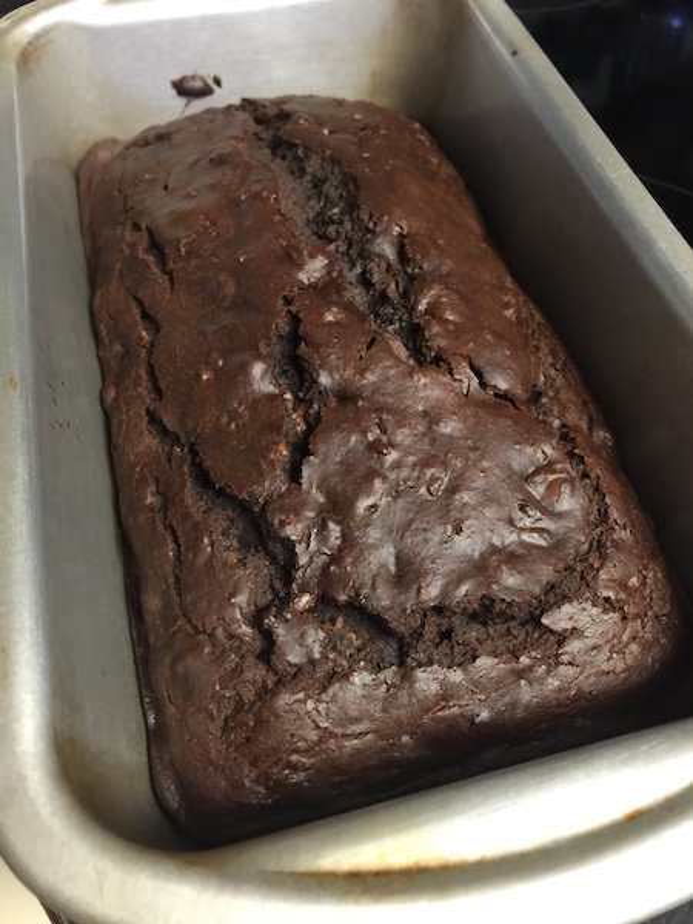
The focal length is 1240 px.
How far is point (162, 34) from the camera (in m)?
0.39
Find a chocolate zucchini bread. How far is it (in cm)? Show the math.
Position in the image: (344, 473)
Opposite edges: (233, 110), (442, 775)
Size in the image = √((442 - 233)² + (775 - 110)²) = 697 px
Physical size ≈ 17.0 cm
Depth = focal length × physical size / size in the image = 1240 × 17.0 / 697 = 30.2 cm
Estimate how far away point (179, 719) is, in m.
0.29
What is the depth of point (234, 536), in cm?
30.3
